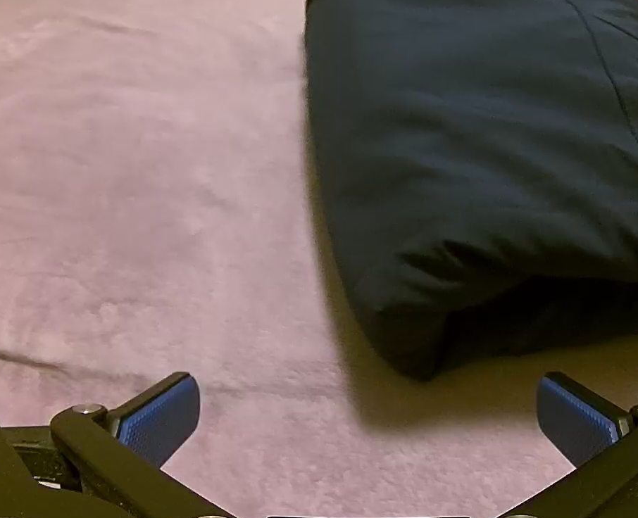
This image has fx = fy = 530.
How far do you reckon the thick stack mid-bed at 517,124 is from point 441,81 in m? 0.047 meters
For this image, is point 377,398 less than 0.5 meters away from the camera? yes
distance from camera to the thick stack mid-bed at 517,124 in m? 0.204 meters
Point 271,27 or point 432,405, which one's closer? point 432,405
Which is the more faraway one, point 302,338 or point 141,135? point 141,135
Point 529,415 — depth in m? 0.231 meters
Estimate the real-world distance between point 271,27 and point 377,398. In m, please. 0.385 meters
